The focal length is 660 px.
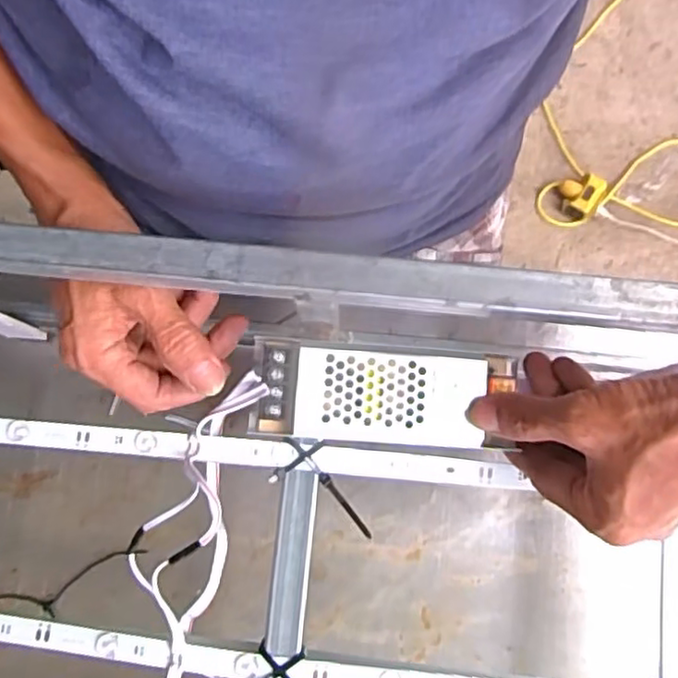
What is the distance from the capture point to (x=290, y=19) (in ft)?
0.857

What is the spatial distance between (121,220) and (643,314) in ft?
0.849

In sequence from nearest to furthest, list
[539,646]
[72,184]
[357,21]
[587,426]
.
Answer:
[357,21] < [587,426] < [72,184] < [539,646]

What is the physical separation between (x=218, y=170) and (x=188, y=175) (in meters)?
0.016

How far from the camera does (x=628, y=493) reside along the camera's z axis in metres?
0.291

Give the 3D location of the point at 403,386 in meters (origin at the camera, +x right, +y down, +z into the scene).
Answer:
(0.034, 0.025, 0.354)

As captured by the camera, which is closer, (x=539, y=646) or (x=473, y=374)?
(x=473, y=374)

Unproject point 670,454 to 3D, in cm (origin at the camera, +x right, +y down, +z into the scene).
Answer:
(13.8, 4.8, 27.5)

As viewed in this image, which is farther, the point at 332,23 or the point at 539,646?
the point at 539,646

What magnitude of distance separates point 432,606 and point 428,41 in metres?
0.369

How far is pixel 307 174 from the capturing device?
0.299m

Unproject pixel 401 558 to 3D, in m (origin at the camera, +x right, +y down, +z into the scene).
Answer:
(0.044, 0.157, 0.471)

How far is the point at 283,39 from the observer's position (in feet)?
0.860

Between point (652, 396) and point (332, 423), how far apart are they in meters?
0.154

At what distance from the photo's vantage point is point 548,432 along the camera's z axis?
1.024 ft

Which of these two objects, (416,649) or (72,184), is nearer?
(72,184)

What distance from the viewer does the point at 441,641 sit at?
460 millimetres

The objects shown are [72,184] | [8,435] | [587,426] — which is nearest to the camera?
[587,426]

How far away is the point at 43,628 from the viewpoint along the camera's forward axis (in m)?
0.363

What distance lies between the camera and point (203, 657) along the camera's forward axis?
1.152ft

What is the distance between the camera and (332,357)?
0.355 metres

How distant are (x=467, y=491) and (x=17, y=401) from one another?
34.0 centimetres

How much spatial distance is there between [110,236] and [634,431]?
247 millimetres
